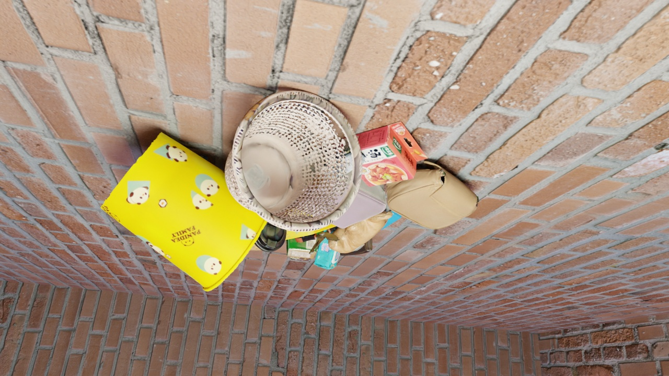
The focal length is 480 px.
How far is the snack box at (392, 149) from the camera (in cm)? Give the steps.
Endpoints: (361, 171), (427, 157)
Real span ~ 12.7 cm
Span in pixels = sqrt((427 - 361)**2 + (171 - 157)**2) = 67 px
Distance = focal length * real span / span in pixels = 480 * 12.7 / 67 = 91.0 cm
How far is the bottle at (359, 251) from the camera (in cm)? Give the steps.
Endpoints: (321, 243), (372, 241)
Real span ~ 15.2 cm
Span in pixels = sqrt((372 - 321)**2 + (243 - 241)**2) = 51 px
Distance = focal length * real span / span in pixels = 480 * 15.2 / 51 = 143.1 cm
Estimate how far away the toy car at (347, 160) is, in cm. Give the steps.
Endpoints: (335, 163), (362, 163)
Real span ~ 5.0 cm
Span in pixels = 362 - 335 = 27 px
Distance = focal length * real span / span in pixels = 480 * 5.0 / 27 = 88.9 cm
